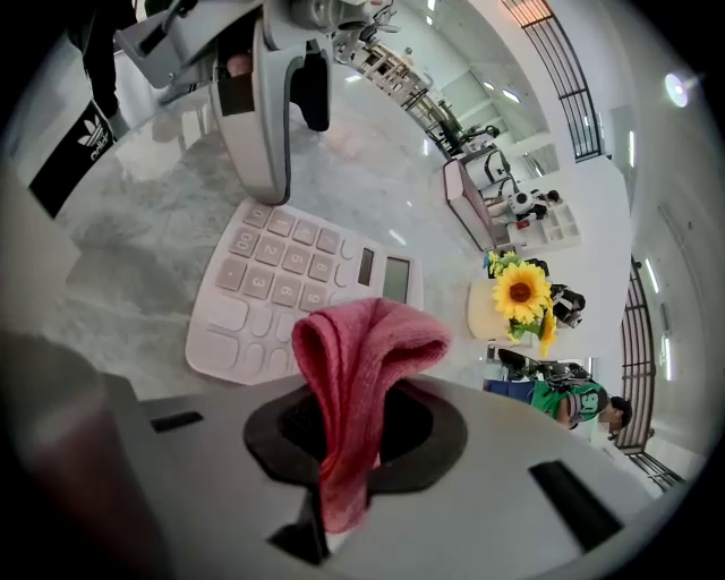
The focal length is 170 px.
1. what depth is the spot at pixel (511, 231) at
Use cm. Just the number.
250.9
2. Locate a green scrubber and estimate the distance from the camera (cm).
Not in frame
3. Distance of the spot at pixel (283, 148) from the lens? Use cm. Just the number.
7.5
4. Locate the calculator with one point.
(297, 275)
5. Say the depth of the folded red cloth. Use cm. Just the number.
8.6
